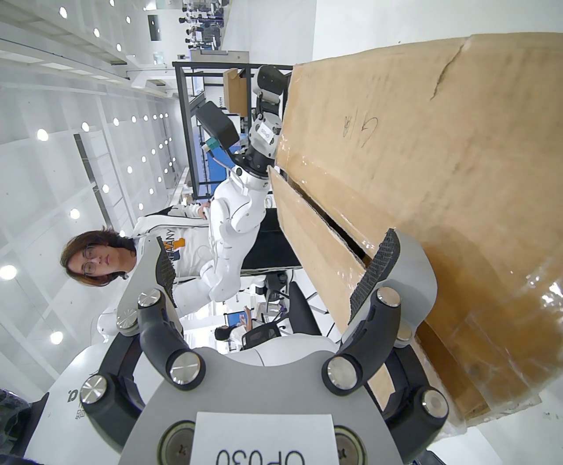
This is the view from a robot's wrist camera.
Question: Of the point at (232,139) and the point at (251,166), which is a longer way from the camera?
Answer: The farther one is the point at (251,166).

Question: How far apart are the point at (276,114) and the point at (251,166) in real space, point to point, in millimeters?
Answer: approx 99 mm

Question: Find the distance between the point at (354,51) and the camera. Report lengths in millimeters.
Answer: 349 mm, roughly.

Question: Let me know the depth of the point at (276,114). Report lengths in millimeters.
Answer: Approximately 357 mm.

